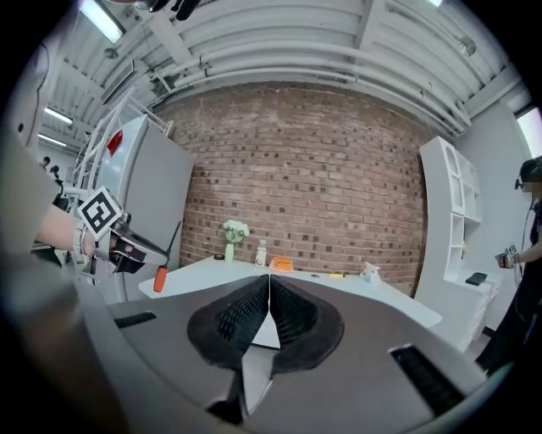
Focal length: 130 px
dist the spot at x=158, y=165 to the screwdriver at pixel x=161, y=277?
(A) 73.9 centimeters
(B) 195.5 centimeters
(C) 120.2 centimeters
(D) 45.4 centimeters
A
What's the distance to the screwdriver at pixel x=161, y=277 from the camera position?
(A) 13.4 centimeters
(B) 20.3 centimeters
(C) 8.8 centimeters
B
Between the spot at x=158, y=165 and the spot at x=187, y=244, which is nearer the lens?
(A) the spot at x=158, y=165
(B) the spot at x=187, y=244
A
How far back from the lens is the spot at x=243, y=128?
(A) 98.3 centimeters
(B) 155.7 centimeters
A
